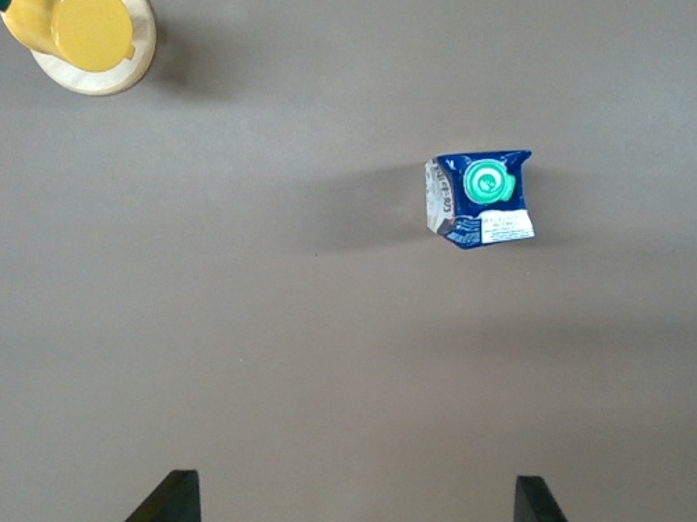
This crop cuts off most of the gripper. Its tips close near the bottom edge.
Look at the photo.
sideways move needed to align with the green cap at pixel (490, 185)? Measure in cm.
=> 8.3 cm right
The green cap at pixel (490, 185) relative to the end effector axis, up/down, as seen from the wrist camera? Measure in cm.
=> 12.8 cm up
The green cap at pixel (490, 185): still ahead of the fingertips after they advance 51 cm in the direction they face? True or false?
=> false
